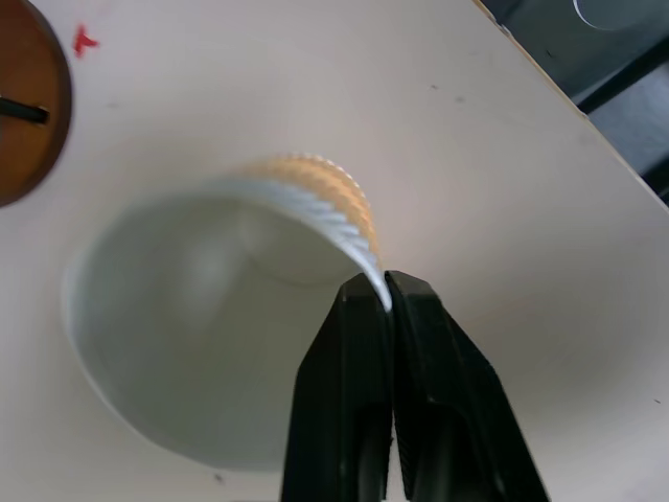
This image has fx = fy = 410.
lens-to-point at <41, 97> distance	0.179 meters
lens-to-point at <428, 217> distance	0.178 meters
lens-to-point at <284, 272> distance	0.158 meters
